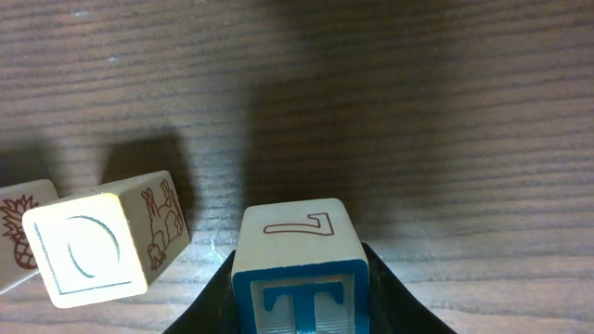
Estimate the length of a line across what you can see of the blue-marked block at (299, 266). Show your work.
True span ≈ 3.2 cm
Edges: (233, 266), (368, 266)
Apparent span = 368 − 233 = 135 px
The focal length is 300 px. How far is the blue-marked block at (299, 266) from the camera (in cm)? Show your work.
Depth = focal length × true span ÷ apparent span = 300 × 3.2 ÷ 135 = 7.1 cm
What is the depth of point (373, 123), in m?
0.101
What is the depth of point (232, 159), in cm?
10.6
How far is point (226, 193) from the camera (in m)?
0.108
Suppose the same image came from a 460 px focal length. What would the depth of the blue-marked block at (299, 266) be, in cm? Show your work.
Depth = focal length × true span ÷ apparent span = 460 × 3.2 ÷ 135 = 10.9 cm
